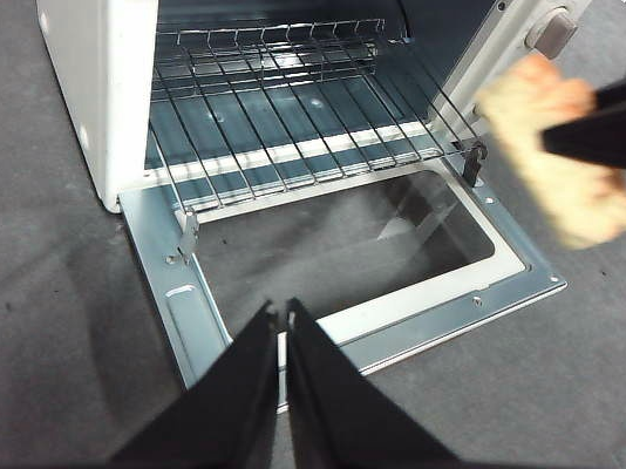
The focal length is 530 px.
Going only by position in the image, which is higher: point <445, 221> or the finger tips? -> point <445, 221>
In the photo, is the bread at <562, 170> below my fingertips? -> no
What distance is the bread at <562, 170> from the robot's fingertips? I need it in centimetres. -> 15.8 cm
